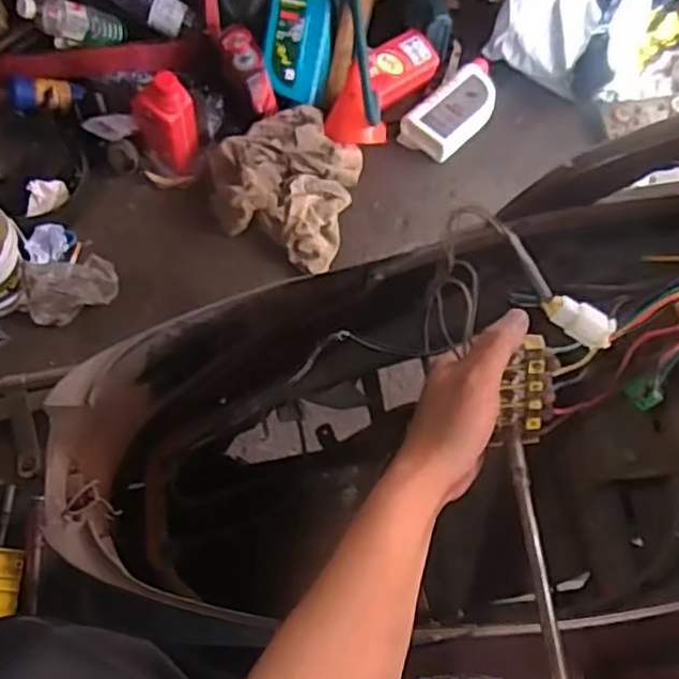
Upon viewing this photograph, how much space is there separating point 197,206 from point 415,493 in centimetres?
109.2

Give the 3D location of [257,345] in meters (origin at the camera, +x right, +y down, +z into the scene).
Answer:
(-0.079, 0.011, 0.627)

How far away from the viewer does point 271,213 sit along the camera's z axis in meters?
1.335

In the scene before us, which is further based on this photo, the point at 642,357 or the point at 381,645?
the point at 642,357

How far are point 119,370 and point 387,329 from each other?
0.281 metres

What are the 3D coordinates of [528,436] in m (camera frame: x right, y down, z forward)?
(0.131, 0.074, 0.491)

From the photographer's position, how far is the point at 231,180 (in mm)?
1325

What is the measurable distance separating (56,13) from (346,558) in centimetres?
126.4

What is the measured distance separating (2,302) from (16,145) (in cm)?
34.3

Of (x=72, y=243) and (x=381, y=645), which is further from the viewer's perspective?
(x=72, y=243)

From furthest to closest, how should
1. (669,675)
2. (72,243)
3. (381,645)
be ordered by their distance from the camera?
(72,243) → (669,675) → (381,645)

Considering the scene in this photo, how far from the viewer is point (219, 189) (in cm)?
135.1

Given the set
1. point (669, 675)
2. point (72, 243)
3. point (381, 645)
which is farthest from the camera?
point (72, 243)

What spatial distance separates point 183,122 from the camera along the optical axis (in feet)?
4.288

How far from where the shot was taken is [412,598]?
1.293 ft

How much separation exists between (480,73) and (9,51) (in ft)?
3.046

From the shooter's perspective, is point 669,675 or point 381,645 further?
point 669,675

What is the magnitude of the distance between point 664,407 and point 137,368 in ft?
1.244

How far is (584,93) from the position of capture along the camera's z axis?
62.52 inches

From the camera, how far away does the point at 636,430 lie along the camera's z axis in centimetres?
47.3

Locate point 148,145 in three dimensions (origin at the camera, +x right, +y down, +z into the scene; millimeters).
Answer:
(-383, -360, 1392)

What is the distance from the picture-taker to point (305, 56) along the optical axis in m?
1.415

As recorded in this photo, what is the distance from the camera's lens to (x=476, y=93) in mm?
1528
